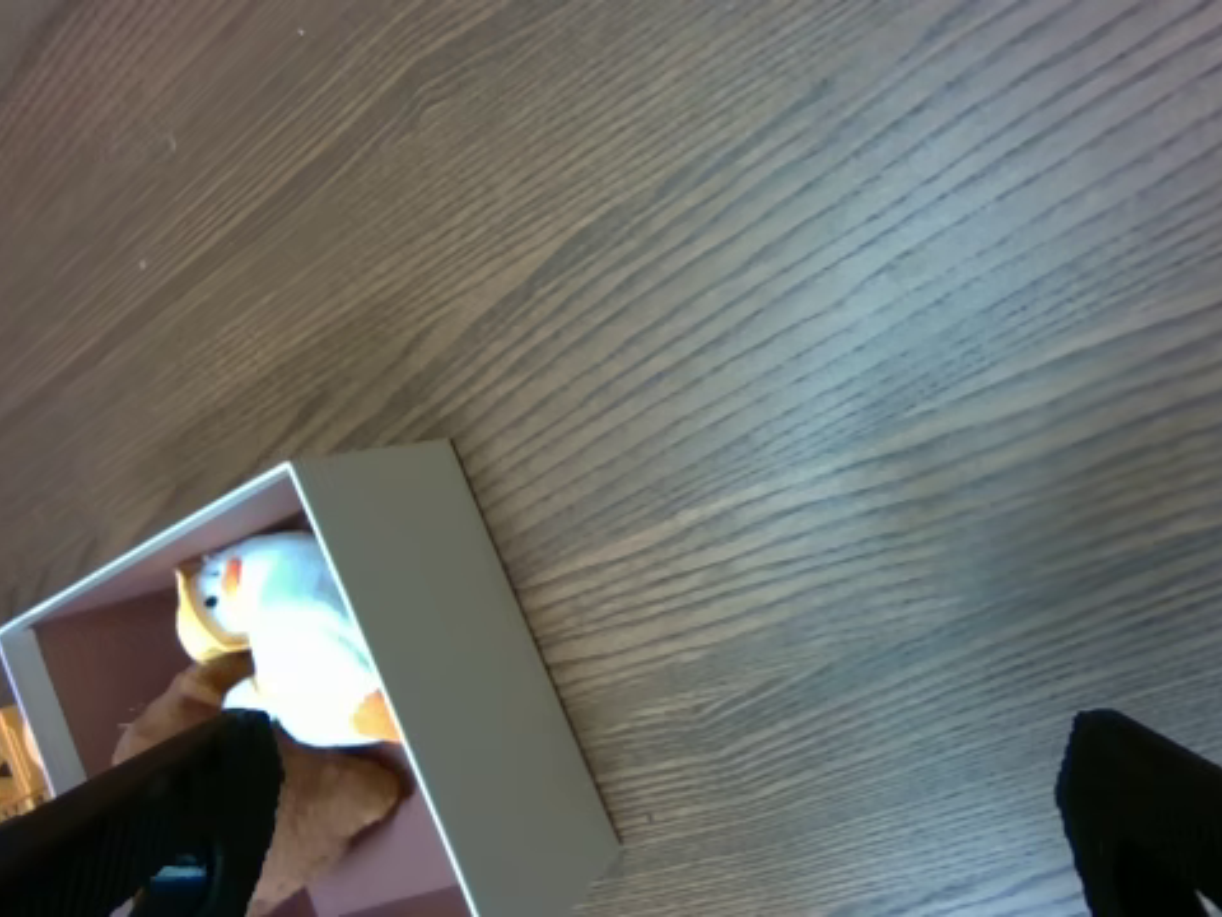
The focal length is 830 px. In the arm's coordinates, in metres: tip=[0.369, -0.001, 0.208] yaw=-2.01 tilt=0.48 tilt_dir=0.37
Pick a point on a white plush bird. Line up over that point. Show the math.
White plush bird: at (260, 597)
Where the gripper would land: (872, 495)
Offset right in the image ≈ -0.236 m
Offset up in the image ≈ -0.049 m
Image right, in the arm's axes = (cos(yaw), sin(yaw)) = (cos(-2.01), sin(-2.01)) = (-0.425, -0.905)
Image up, in the arm's axes = (-sin(yaw), cos(yaw)) = (0.905, -0.425)
Move = offset right * image right + offset up * image up = -0.236 * (-0.425, -0.905) + (-0.049) * (0.905, -0.425) = (0.056, 0.234) m
Target = tip + move = (0.369, -0.001) + (0.056, 0.234) = (0.425, 0.233) m
Distance to move = sqrt(0.056^2 + 0.234^2) = 0.241 m
Lined up before the move (within 0.02 m)? 0.241 >= 0.02, so no
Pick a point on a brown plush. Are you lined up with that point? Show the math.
Brown plush: at (339, 793)
Where the gripper would land: (872, 495)
Offset right in the image ≈ -0.219 m
Offset up in the image ≈ -0.141 m
Image right, in the arm's axes = (cos(yaw), sin(yaw)) = (cos(-2.01), sin(-2.01)) = (-0.425, -0.905)
Image up, in the arm's axes = (-sin(yaw), cos(yaw)) = (0.905, -0.425)
Move = offset right * image right + offset up * image up = -0.219 * (-0.425, -0.905) + (-0.141) * (0.905, -0.425) = (-0.035, 0.258) m
Target = tip + move = (0.369, -0.001) + (-0.035, 0.258) = (0.334, 0.257) m
Distance to move = sqrt((-0.035)^2 + 0.258^2) = 0.260 m
Lined up (within 0.02 m)? 0.260 >= 0.02, so no
